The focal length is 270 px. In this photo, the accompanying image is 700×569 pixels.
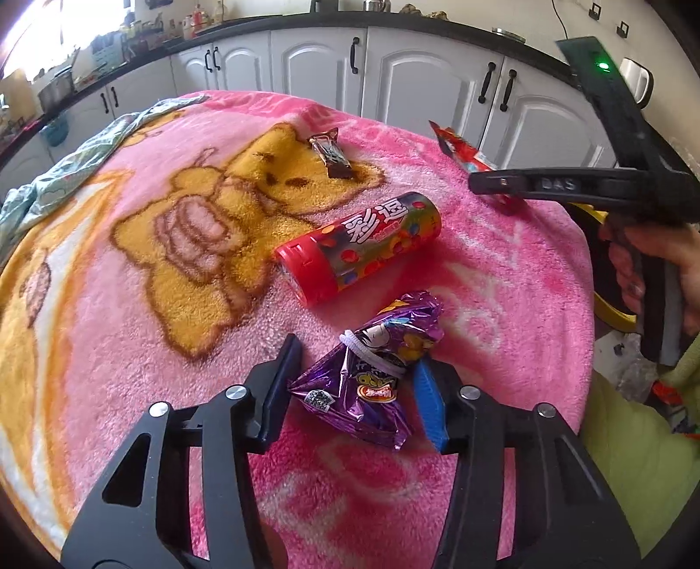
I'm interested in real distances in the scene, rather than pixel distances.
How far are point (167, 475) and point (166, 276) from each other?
12.6 centimetres

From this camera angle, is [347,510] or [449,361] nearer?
[347,510]

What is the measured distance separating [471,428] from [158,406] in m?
0.10

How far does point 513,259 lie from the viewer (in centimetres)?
16.3

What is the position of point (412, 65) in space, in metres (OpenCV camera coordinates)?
(0.176, -0.599, 0.570)

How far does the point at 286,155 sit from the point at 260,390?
0.20 m

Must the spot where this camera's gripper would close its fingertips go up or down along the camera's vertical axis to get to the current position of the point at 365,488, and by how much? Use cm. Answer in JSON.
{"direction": "down", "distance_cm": 4.9}

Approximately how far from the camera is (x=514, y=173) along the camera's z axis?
0.15 meters

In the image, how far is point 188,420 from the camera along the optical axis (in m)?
0.07

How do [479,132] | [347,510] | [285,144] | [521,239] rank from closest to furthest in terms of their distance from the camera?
[347,510], [521,239], [285,144], [479,132]

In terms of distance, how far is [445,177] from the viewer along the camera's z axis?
21.6 cm

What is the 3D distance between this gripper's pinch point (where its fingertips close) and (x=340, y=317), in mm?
16

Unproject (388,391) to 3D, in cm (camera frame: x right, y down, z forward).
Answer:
(1.5, 4.4, 9.7)

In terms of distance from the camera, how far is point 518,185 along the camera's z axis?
148 mm

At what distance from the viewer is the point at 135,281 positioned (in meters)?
0.13

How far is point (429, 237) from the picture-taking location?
0.15 m

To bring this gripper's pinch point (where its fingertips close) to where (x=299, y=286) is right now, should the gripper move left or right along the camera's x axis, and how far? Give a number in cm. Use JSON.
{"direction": "left", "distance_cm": 2.1}

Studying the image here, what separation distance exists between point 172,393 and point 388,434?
0.328 feet

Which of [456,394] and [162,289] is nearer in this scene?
[456,394]

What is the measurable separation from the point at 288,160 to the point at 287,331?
160 millimetres

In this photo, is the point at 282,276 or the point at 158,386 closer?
the point at 158,386

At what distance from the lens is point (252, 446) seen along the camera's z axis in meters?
0.06

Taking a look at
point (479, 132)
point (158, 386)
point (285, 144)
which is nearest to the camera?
point (158, 386)

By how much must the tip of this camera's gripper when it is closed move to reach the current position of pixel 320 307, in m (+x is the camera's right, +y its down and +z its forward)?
(-0.014, -0.020, 0.003)

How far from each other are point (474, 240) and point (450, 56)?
67.3 cm

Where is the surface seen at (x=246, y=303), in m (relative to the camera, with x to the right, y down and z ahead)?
(-0.053, 0.013, 0.132)

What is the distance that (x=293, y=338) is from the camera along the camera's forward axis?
0.380ft
